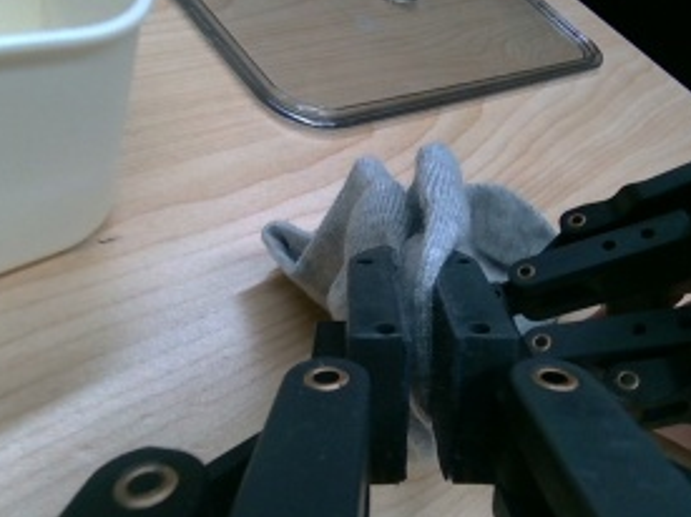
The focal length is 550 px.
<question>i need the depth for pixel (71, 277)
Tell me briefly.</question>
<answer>The depth is 15.7 centimeters.</answer>
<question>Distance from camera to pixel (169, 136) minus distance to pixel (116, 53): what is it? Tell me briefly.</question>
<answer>8.9 centimeters.</answer>
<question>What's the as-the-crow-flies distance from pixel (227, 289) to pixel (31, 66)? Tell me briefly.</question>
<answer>My estimate is 8.7 centimeters.</answer>
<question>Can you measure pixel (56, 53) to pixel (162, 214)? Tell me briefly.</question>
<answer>Best guess: 8.2 centimeters.</answer>
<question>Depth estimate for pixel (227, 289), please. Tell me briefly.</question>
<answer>Roughly 17.3 centimeters.</answer>
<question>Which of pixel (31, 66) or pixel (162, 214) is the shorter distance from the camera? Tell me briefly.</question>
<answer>I'd say pixel (31, 66).</answer>
